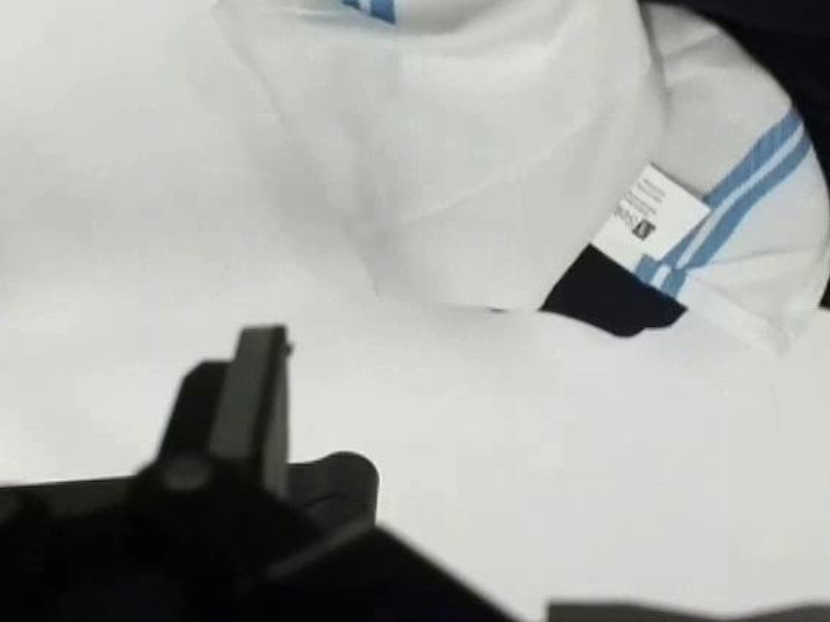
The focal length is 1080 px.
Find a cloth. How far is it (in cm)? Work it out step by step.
Position in the image: (429, 19)
Opposite edges: (300, 147), (640, 17)
Apparent span = √((640 - 300)² + (147 - 17)²) = 364 px
True span ≈ 16.6 cm
Depth = focal length · true span / apparent span = 1080 · 16.6 / 364 = 49.3 cm
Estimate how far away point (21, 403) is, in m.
0.642
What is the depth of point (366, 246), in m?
0.538
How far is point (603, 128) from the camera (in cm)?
46.0
